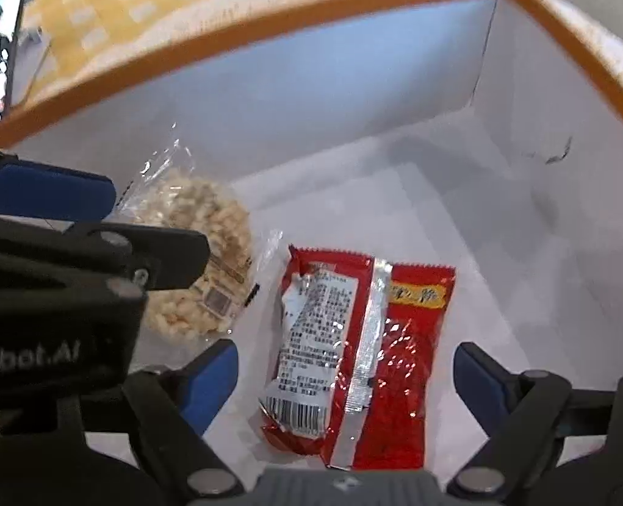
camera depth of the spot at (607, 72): 16.1cm.
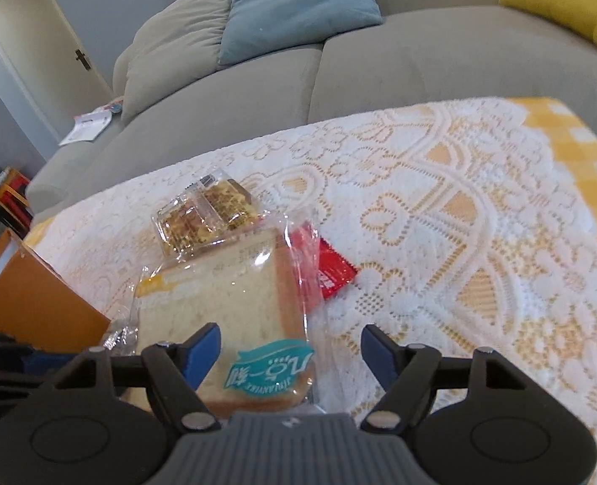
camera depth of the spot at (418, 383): 6.9cm.
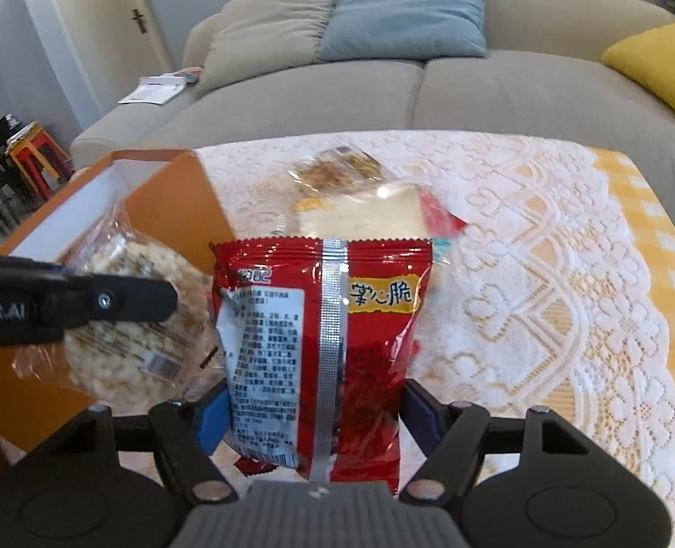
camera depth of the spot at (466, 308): 25.0cm.
